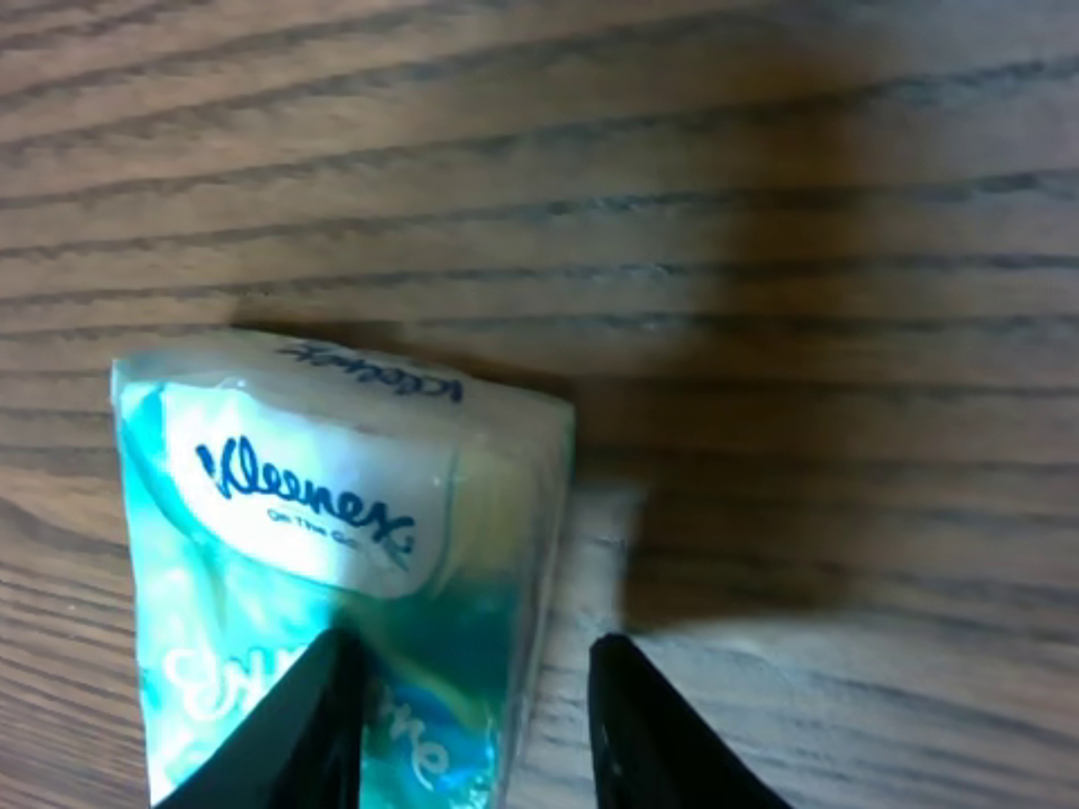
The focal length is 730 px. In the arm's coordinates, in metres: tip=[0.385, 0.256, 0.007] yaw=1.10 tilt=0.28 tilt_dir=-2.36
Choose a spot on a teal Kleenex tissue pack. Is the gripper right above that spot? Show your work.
Teal Kleenex tissue pack: pixel (336, 571)
Spot straight below the gripper: (495, 668)
Error right in the image ≈ -0.016 m
Error up in the image ≈ 0.018 m
Image right, in the arm's axes = (cos(yaw), sin(yaw)) = (cos(1.10), sin(1.10)) = (0.454, 0.891)
Image up, in the arm's axes = (-sin(yaw), cos(yaw)) = (-0.891, 0.454)
Move = error right × image right + error up × image up = -0.016 × (0.454, 0.891) + 0.018 × (-0.891, 0.454) = (-0.023, -0.006) m
New position = tip + move = (0.385, 0.256) + (-0.023, -0.006) = (0.362, 0.250) m
Length of the move = √((-0.023)² + (-0.006)²) = 0.024 m
Lined up (within 0.02 m)? 0.024 ≥ 0.02, so no
